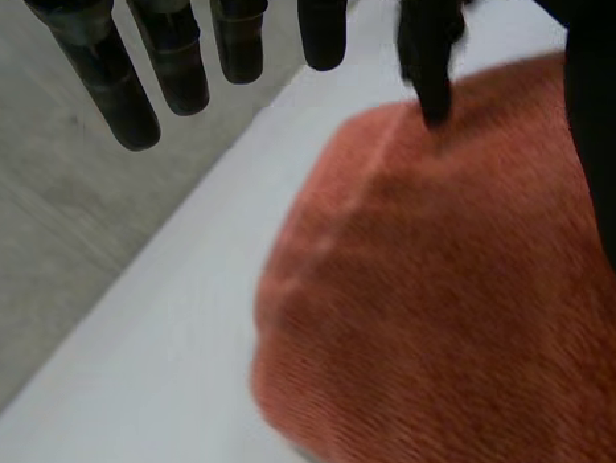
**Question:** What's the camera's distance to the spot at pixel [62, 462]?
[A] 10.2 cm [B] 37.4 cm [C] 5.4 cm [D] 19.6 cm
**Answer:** [B]

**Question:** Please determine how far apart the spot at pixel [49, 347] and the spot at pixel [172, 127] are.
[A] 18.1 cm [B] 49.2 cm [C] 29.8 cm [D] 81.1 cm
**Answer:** [C]

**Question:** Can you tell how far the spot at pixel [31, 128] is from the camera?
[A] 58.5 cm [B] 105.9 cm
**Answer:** [A]

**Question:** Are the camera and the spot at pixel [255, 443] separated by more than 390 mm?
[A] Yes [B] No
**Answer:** [B]

